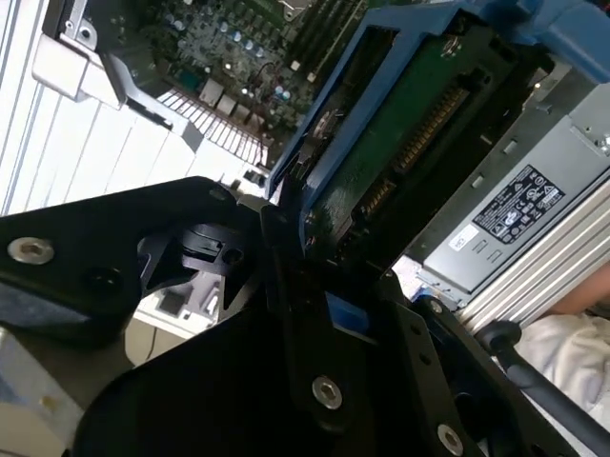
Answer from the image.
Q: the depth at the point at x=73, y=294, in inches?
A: Looks like 2.4 inches.
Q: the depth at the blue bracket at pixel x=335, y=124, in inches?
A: Looks like 5.6 inches.
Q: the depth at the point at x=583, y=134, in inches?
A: Looks like 11.6 inches.
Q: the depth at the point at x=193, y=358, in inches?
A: Looks like 2.6 inches.
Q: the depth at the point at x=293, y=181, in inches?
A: Looks like 5.7 inches.
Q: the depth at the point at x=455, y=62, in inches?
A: Looks like 3.5 inches.
